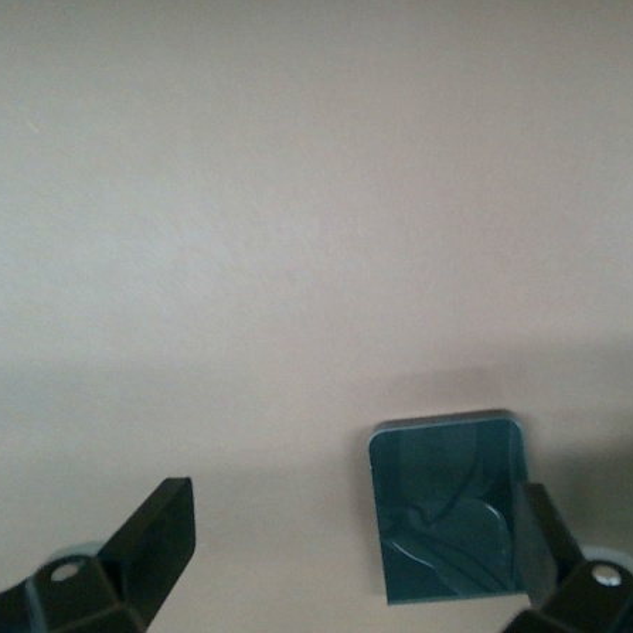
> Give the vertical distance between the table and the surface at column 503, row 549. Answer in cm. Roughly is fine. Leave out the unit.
0
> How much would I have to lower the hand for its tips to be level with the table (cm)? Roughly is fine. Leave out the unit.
11
